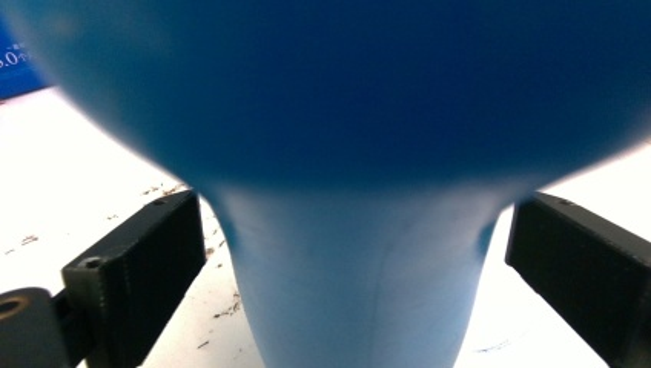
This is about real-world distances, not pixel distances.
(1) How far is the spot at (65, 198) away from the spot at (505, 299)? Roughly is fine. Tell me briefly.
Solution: Looks like 25 cm.
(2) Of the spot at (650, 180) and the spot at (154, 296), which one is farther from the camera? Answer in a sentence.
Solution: I think the spot at (650, 180).
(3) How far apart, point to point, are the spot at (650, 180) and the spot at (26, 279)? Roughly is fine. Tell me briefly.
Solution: Somewhere around 34 cm.
